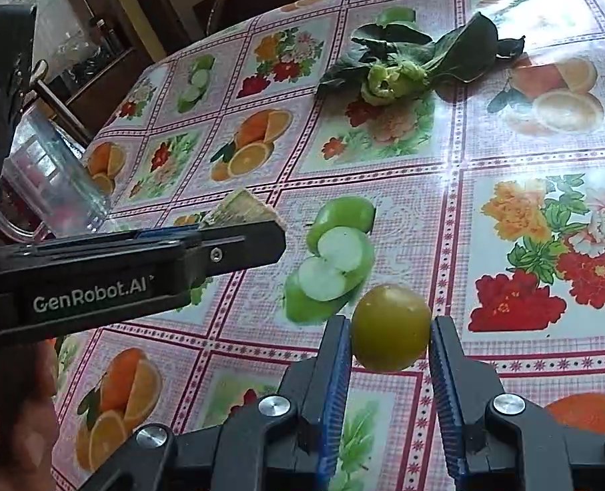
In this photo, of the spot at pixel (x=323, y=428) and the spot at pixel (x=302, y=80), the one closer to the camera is the spot at pixel (x=323, y=428).
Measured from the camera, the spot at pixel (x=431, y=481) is 12.6 centimetres away.
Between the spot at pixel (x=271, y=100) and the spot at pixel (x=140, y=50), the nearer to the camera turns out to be the spot at pixel (x=271, y=100).
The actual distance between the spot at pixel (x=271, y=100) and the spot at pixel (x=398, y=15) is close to 15.2 centimetres.
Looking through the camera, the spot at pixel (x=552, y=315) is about 14.2 centimetres away.
